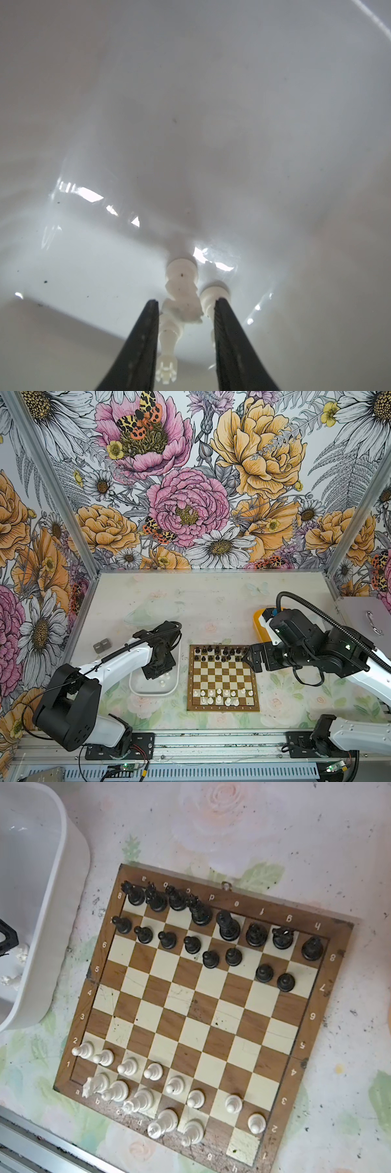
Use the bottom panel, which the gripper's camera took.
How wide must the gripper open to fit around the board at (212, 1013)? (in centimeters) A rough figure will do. 24 centimeters
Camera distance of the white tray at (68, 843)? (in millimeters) 332 millimeters
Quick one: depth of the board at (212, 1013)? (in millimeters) 330 millimeters
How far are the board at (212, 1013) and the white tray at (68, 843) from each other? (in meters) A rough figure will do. 0.21 meters
